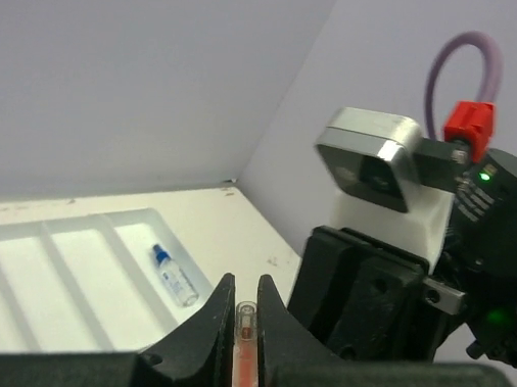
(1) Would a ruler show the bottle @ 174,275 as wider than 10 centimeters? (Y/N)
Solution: N
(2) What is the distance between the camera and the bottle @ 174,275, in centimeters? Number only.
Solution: 68.9
